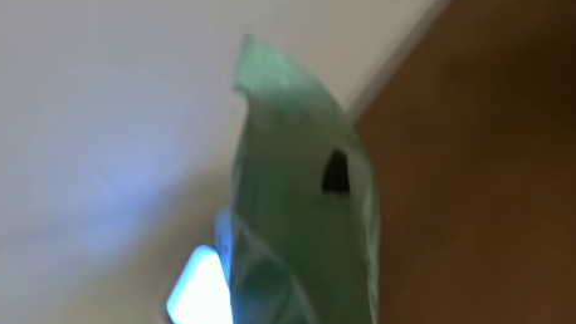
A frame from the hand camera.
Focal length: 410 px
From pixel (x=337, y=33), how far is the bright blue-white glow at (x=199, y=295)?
About 0.278m.

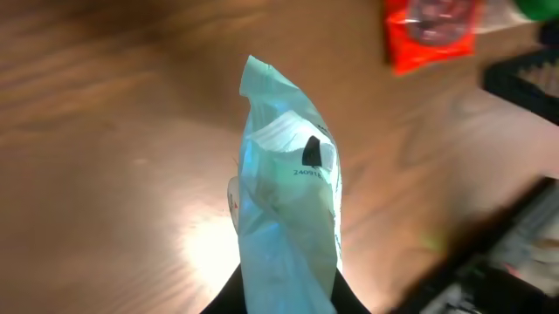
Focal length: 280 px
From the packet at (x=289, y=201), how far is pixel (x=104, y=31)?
About 0.221m.

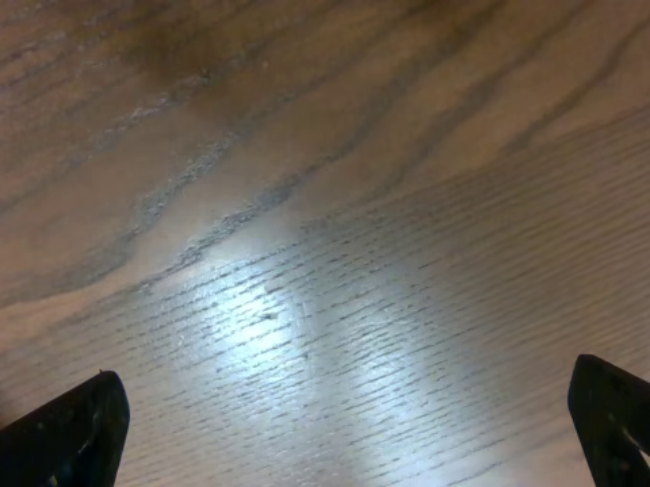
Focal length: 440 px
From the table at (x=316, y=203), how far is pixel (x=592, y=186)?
About 0.107m.

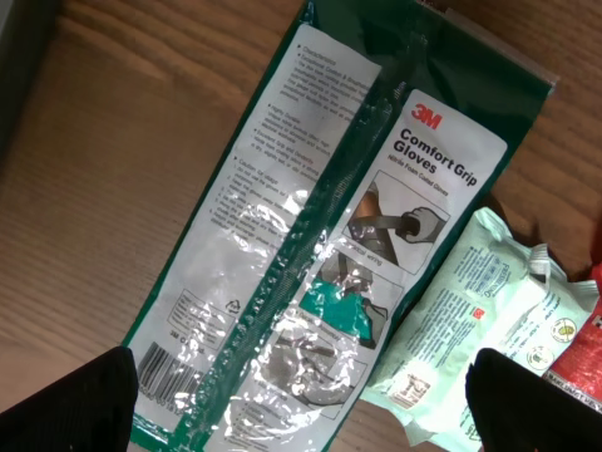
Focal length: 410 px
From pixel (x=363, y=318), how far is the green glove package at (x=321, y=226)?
About 0.055m.

